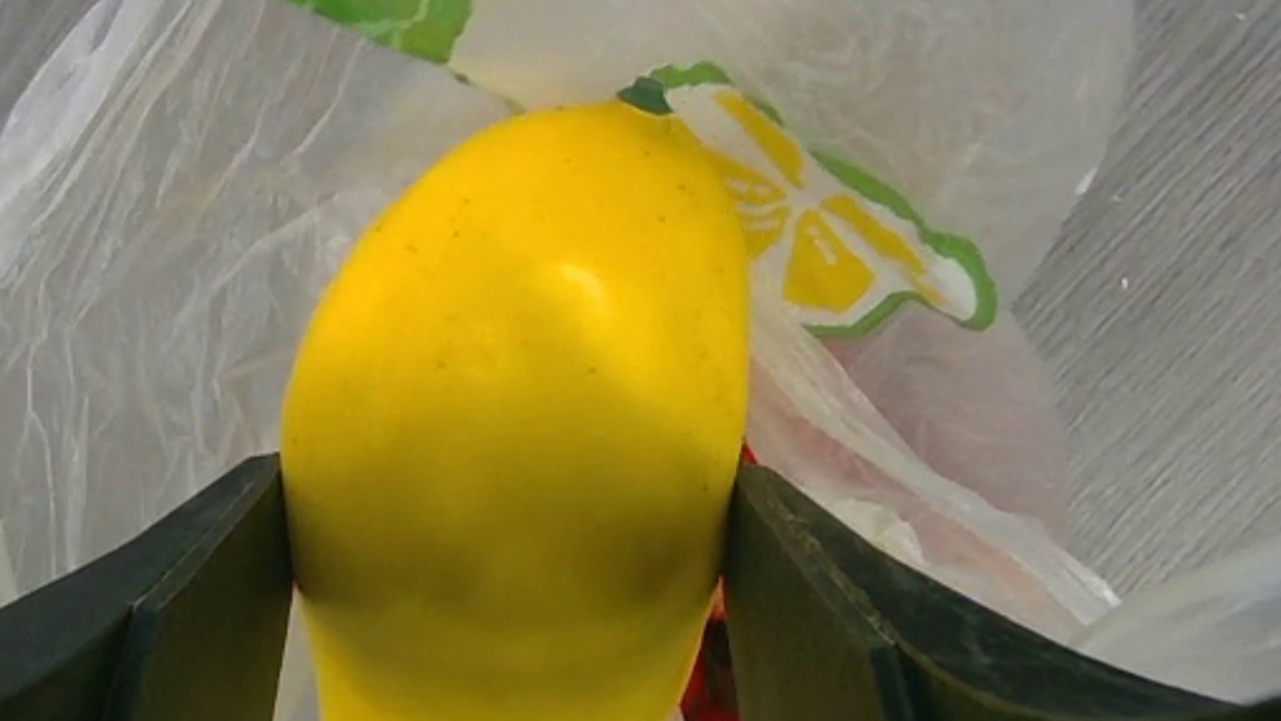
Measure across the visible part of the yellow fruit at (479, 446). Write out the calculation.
Physical span ~ 5.5 cm
Opposite edges: (283, 446), (737, 446)
Span in the image = 737 - 283 = 454 px
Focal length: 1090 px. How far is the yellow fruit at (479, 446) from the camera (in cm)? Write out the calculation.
Distance = focal length * physical span / span in the image = 1090 * 5.5 / 454 = 13.2 cm
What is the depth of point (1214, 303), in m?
0.296
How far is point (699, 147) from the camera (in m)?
0.131
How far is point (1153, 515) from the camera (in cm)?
30.2
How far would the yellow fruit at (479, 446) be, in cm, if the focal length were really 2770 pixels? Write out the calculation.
Distance = focal length * physical span / span in the image = 2770 * 5.5 / 454 = 33.6 cm
